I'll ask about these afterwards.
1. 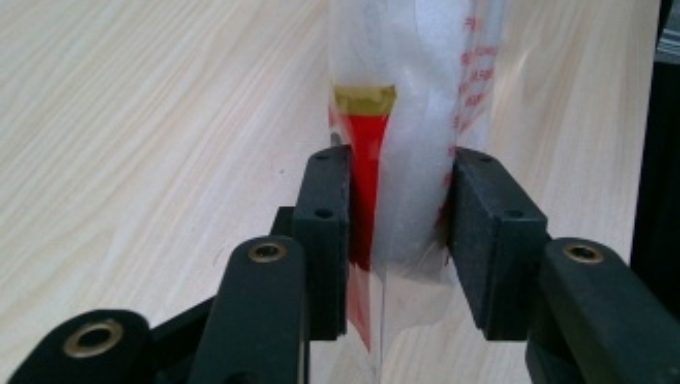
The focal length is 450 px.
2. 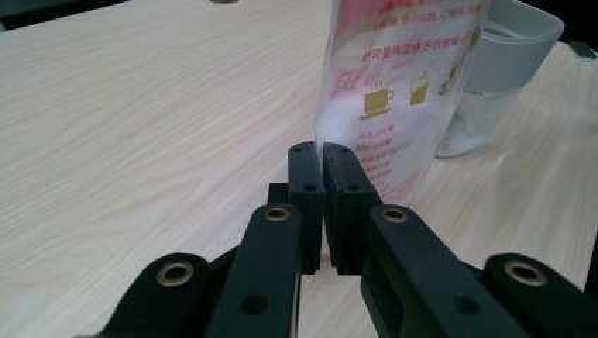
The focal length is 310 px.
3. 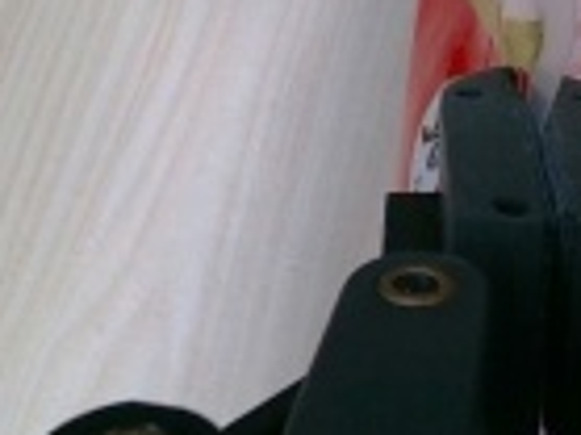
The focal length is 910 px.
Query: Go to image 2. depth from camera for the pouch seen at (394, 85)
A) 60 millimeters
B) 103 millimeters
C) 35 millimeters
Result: B
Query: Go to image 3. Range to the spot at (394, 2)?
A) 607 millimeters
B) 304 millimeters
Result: B
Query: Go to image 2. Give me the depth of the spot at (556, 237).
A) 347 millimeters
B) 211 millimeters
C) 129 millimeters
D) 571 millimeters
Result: B
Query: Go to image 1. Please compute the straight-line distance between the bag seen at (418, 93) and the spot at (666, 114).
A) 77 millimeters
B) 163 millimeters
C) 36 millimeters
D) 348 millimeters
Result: D
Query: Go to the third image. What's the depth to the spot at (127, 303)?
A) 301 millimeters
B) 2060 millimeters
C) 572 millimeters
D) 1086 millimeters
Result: A
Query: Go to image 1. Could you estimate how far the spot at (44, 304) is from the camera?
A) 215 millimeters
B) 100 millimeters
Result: A
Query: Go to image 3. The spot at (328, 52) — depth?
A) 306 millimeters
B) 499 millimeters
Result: A
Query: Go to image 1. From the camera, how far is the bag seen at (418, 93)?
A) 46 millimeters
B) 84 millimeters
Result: B
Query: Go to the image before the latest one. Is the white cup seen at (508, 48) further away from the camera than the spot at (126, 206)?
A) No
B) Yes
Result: A
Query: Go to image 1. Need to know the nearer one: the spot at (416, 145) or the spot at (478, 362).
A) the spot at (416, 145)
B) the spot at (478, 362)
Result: A
